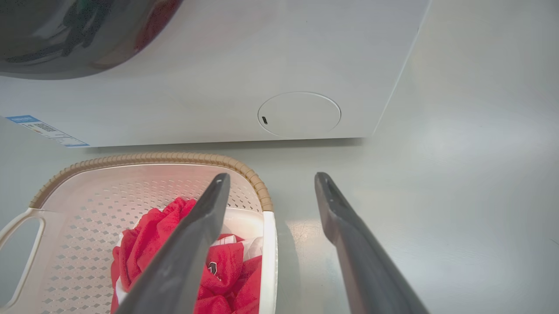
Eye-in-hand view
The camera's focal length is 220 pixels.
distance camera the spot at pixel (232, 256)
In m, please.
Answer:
~0.245 m
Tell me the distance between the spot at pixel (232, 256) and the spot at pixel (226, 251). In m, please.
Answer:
~0.009 m
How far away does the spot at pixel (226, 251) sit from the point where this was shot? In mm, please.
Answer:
~245 mm
